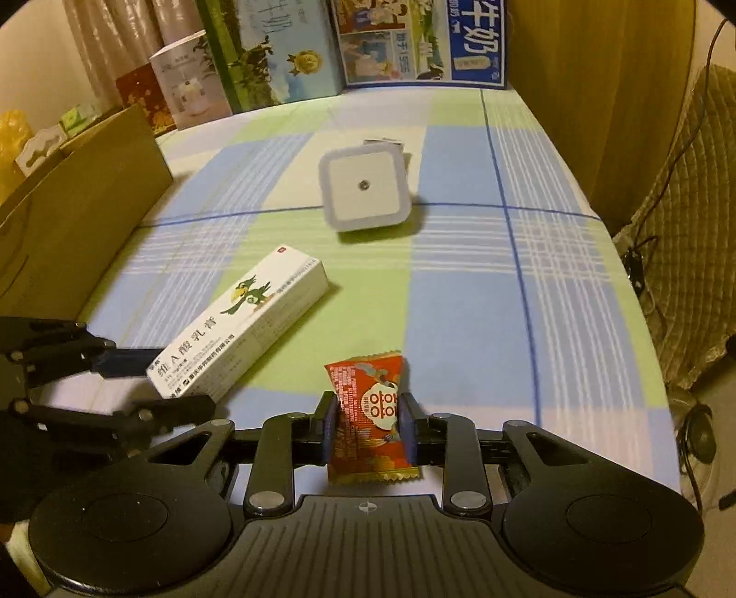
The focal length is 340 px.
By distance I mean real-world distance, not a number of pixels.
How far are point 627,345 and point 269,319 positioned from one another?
22.5 cm

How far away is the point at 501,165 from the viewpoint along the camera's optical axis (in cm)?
30.3

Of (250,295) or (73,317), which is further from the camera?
(73,317)

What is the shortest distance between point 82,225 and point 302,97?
0.418m

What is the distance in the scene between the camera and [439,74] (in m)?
0.458

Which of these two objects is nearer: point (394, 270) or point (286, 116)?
point (394, 270)

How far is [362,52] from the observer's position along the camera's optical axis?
45.2cm

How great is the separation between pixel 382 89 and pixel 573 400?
54.9 centimetres

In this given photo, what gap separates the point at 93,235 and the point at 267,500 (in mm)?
369

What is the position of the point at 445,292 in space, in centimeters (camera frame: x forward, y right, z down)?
(21.8, 5.1, -1.6)

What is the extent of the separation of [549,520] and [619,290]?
0.718ft

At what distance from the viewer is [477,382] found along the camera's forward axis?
177mm

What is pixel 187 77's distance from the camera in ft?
1.486

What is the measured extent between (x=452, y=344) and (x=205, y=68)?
24.47 inches

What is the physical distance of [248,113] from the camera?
0.517m

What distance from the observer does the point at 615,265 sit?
0.212m

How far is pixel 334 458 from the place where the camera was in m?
0.134

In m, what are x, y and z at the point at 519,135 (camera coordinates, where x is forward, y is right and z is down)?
(0.343, 0.184, -0.220)

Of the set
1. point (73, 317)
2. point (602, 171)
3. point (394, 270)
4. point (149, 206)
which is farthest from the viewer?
point (602, 171)

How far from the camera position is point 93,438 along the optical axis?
100mm

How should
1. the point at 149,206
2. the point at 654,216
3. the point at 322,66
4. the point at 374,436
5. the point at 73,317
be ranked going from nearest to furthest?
the point at 374,436, the point at 73,317, the point at 149,206, the point at 322,66, the point at 654,216

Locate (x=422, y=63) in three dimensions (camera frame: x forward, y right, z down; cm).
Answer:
(44.9, 9.2, -41.9)

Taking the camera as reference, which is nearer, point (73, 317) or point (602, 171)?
point (73, 317)
